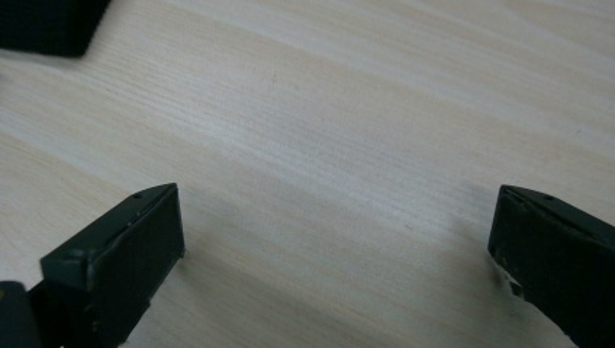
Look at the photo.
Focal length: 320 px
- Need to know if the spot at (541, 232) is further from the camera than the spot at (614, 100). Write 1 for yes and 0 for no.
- 0
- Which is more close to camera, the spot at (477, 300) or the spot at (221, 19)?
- the spot at (477, 300)
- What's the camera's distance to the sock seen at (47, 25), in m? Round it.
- roughly 0.13 m
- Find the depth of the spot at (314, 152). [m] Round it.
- roughly 0.12 m
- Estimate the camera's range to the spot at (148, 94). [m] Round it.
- roughly 0.13 m
